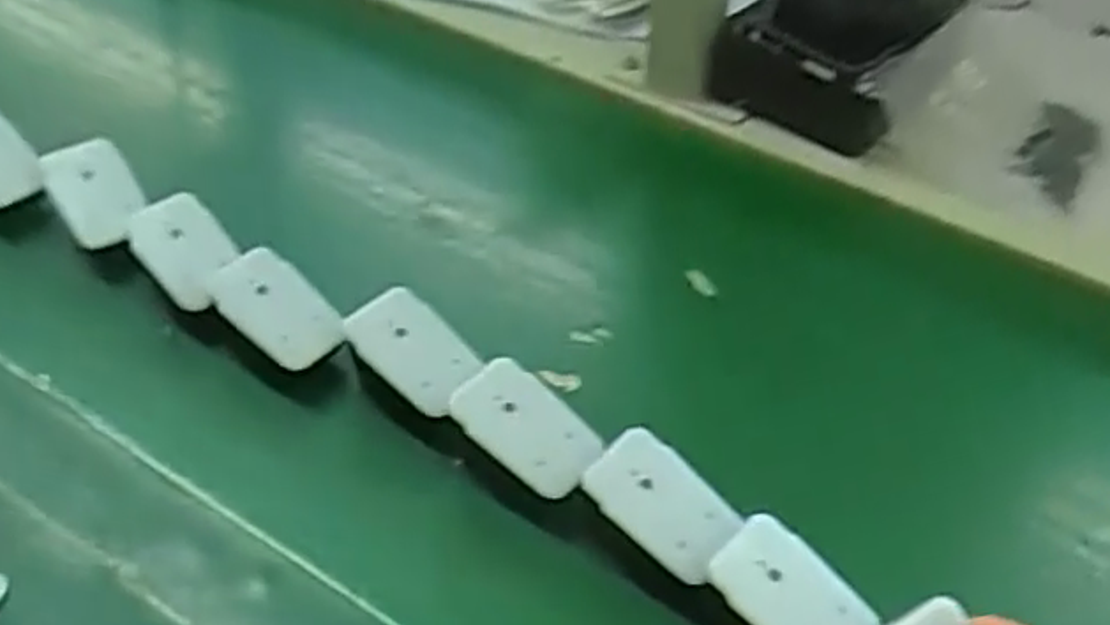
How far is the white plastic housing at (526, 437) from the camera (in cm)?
50.9
